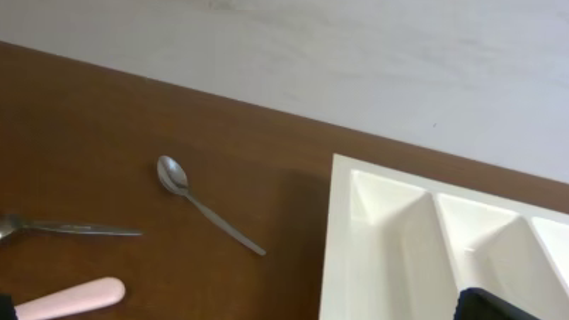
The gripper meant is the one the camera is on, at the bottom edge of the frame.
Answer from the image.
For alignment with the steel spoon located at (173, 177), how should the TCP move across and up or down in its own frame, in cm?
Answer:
left 6.3 centimeters / down 14.2 centimeters
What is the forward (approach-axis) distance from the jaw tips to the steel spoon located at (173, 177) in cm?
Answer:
roughly 31.2 centimeters
